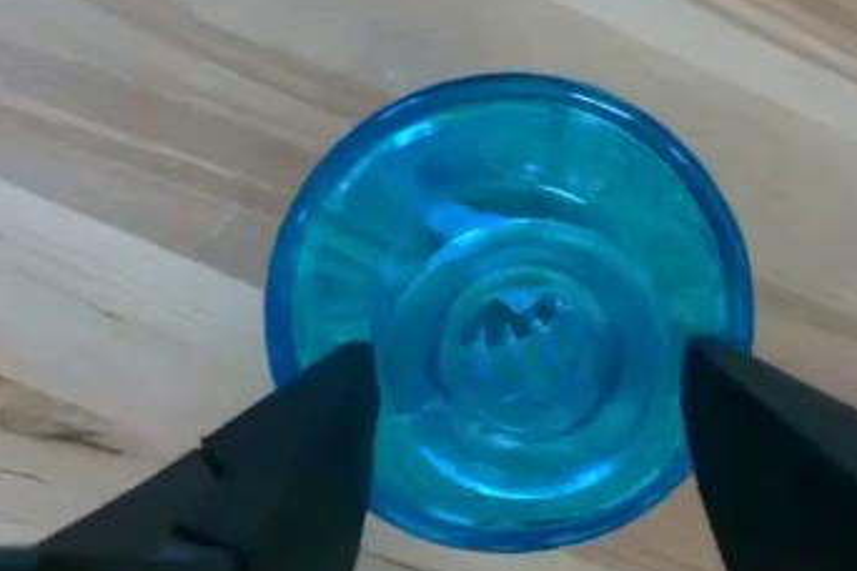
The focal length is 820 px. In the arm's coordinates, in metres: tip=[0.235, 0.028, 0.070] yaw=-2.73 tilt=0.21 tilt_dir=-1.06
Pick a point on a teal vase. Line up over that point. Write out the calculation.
Teal vase: at (509, 306)
Spot straight below the gripper: (528, 362)
Offset right in the picture ≈ -0.002 m
Offset up in the picture ≈ 0.007 m
Picture right, in the arm's axes = (cos(yaw), sin(yaw)) = (cos(-2.73), sin(-2.73)) = (-0.916, -0.400)
Picture up, in the arm's axes = (-sin(yaw), cos(yaw)) = (0.400, -0.916)
Move = offset right · picture right + offset up · picture up = -0.002 · (-0.916, -0.400) + 0.007 · (0.400, -0.916) = (0.005, -0.006) m
New position = tip + move = (0.235, 0.028) + (0.005, -0.006) = (0.240, 0.022) m
Distance to move = √(0.005² + (-0.006)²) = 0.008 m
Lined up to begin with (within 0.02 m)? 0.008 < 0.02, so yes
